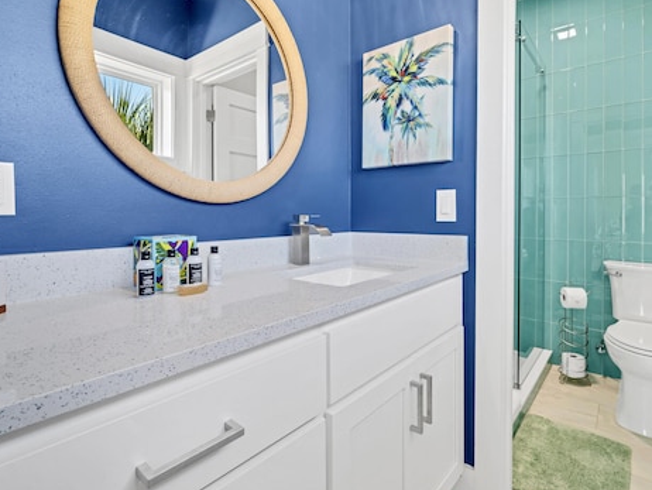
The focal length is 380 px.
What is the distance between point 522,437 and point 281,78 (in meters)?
1.96

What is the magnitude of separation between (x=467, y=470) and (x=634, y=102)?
2.32 m

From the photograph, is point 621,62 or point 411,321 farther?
point 621,62

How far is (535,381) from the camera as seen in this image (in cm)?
230

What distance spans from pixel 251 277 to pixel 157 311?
0.43m

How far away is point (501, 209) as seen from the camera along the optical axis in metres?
1.30

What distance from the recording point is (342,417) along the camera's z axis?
2.91 ft

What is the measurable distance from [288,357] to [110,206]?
2.21ft

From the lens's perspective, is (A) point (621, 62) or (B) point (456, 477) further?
(A) point (621, 62)

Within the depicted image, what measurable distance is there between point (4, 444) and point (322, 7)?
1.74 meters

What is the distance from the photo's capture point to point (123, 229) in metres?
1.09

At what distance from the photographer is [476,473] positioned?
56.9 inches

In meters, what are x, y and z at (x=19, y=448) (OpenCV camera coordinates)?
(-0.33, 0.22, 0.46)

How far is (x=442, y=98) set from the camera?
54.8 inches

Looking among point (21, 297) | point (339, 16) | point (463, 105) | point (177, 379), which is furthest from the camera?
point (339, 16)

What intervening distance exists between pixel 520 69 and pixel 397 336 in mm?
1597

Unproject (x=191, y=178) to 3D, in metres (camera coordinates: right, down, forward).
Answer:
(-0.41, -0.21, 1.20)

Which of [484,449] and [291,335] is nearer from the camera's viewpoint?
[291,335]

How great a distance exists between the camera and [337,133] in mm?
1711

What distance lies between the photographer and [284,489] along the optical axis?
764 millimetres

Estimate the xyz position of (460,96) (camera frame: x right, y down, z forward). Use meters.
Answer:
(0.52, -0.57, 1.38)

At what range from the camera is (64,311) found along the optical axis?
2.80 ft

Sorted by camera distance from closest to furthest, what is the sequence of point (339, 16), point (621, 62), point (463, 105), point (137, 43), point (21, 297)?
point (21, 297)
point (137, 43)
point (463, 105)
point (339, 16)
point (621, 62)
